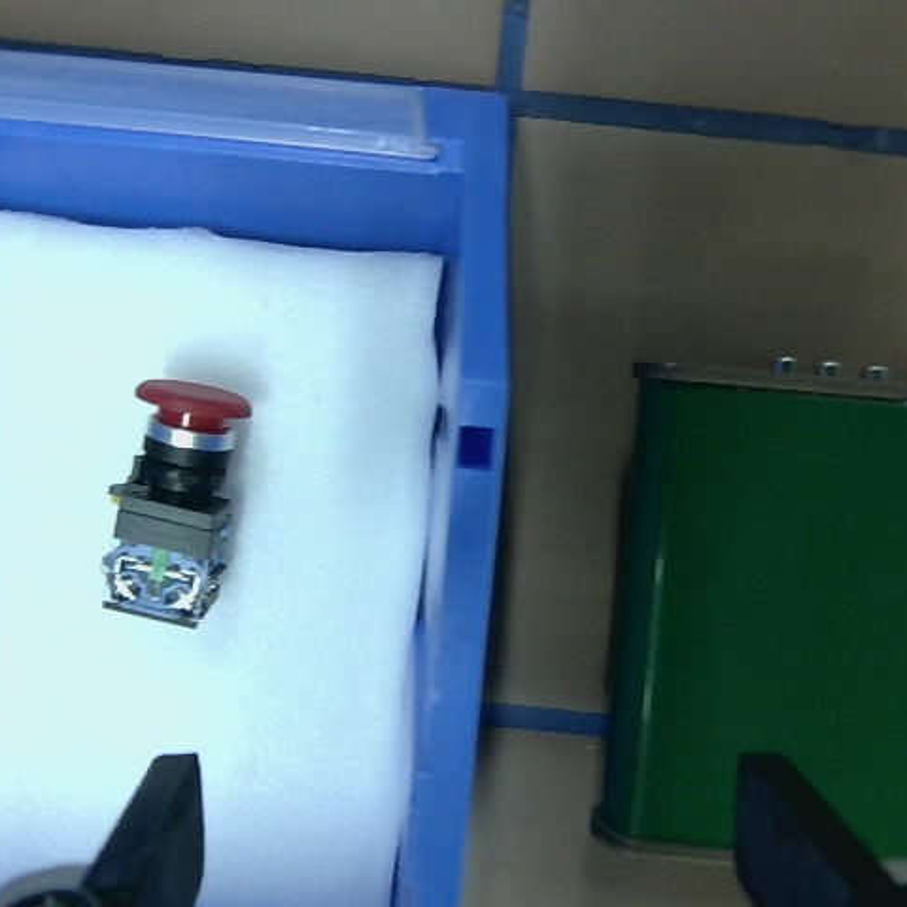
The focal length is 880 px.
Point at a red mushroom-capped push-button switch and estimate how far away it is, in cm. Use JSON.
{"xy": [197, 407], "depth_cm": 29.5}
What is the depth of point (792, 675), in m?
0.323
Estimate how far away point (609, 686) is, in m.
0.353
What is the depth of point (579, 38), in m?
0.319
